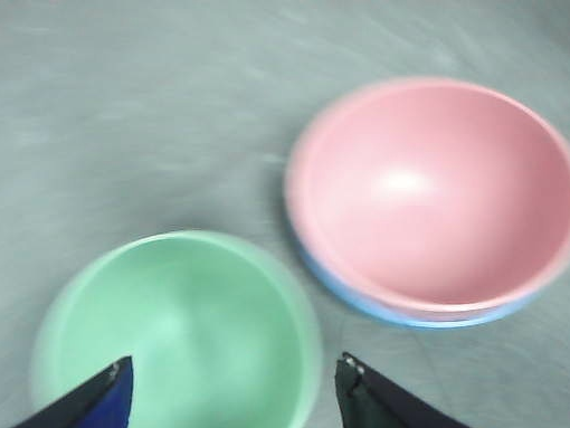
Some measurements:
left or right of the gripper, the blue bowl seen at (362,304)?
Right

Measure the sideways offset of the red bowl seen at (434,196) from the jaws. Answer in centimetres.
Right: 14.0 centimeters

How far ahead of the fingertips, in the direction they point, is the red bowl seen at (434,196) in centimetres?
About 25.3 centimeters

